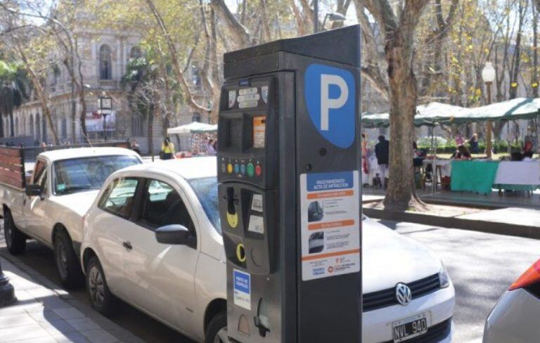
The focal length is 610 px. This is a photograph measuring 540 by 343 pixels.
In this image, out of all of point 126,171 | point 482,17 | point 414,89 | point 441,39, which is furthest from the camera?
point 482,17

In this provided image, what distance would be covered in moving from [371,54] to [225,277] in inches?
732

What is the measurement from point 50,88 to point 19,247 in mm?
56966

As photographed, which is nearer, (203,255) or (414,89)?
(203,255)

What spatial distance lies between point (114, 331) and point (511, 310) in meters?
3.95

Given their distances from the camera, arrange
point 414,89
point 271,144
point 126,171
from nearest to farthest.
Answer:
point 271,144
point 126,171
point 414,89

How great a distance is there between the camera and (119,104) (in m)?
59.9

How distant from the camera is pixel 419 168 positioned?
19.6 metres

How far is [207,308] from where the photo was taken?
14.4 ft

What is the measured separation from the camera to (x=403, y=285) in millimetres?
4152

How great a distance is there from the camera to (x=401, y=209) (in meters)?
13.8

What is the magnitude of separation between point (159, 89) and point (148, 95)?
2.34 meters

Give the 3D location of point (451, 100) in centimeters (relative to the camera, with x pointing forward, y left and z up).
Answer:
(4100, -1214, 478)

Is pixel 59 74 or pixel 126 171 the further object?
pixel 59 74

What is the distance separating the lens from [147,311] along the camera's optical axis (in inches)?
212

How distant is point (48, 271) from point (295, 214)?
21.4 ft

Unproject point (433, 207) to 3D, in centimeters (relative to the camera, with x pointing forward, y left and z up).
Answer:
(1418, -379, -84)

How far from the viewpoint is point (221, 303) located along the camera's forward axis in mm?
4277

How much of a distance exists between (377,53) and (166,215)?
1723cm

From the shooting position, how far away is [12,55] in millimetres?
30312

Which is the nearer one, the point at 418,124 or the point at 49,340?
the point at 49,340

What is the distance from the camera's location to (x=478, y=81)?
3606 cm

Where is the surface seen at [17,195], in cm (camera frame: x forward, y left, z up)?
(965, 398, -38)
